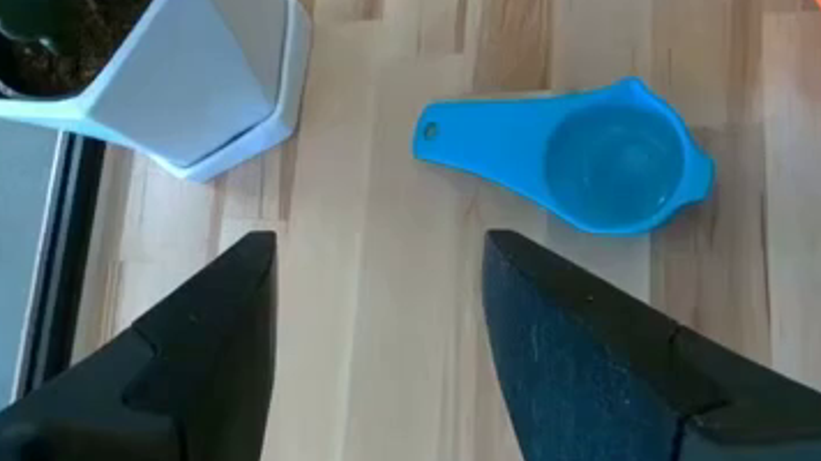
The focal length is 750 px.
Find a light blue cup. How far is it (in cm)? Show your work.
Pixel: (596, 153)
Edges: (555, 97), (571, 221)
Span in pixels = sqrt((571 - 555)^2 + (221 - 97)^2) = 125 px
Actual span ≈ 5.4 cm
Distance = focal length * actual span / span in pixels = 750 * 5.4 / 125 = 32.4 cm
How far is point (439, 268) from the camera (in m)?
0.358
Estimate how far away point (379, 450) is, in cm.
35.1
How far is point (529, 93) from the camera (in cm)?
35.9
